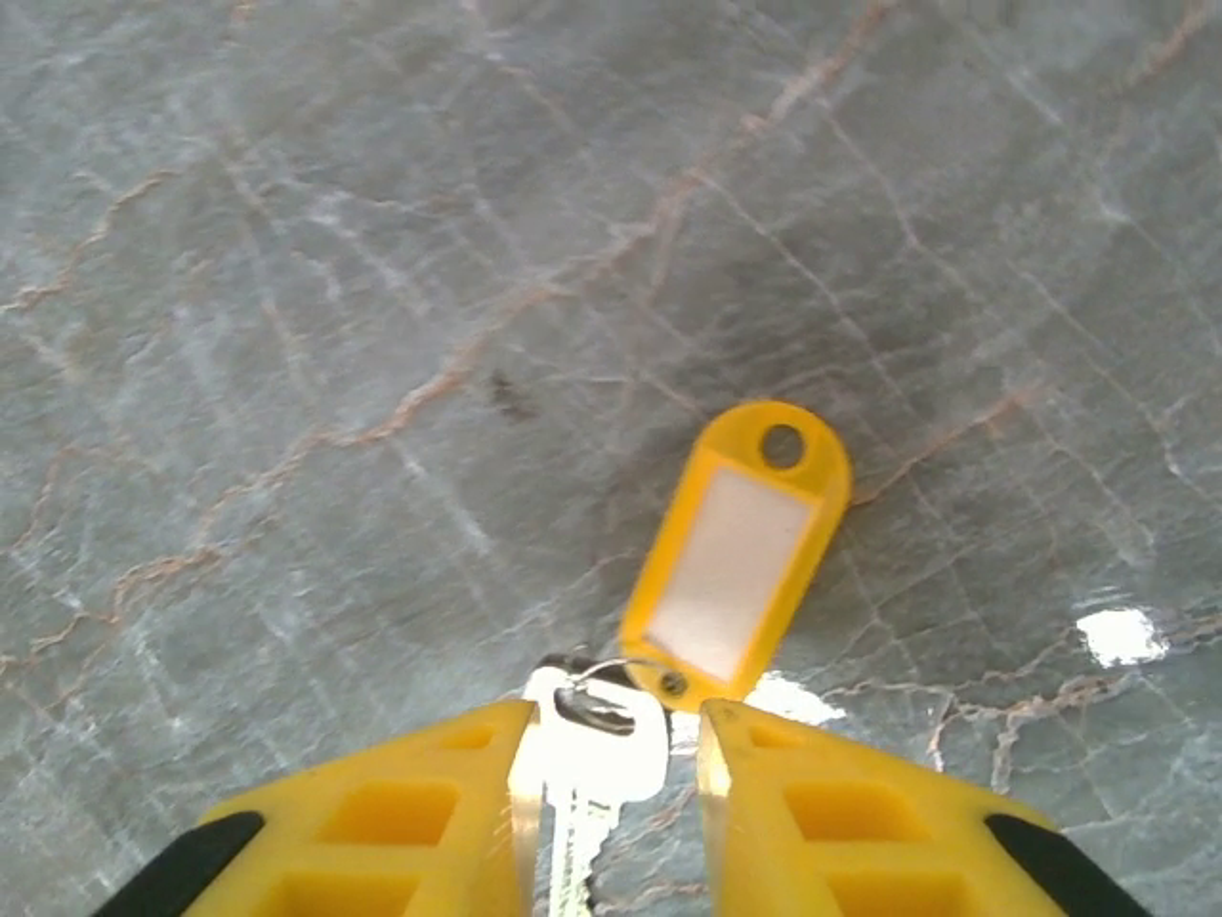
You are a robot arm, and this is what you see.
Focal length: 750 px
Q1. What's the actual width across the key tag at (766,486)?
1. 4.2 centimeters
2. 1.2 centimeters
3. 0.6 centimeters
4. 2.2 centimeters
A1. 4

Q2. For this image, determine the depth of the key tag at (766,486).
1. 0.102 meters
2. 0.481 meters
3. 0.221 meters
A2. 1

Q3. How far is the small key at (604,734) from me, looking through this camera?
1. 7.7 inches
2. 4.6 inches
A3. 2

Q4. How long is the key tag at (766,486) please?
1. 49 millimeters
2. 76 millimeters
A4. 1

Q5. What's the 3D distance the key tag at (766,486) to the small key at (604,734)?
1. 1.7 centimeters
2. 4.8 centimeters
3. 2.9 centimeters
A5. 2

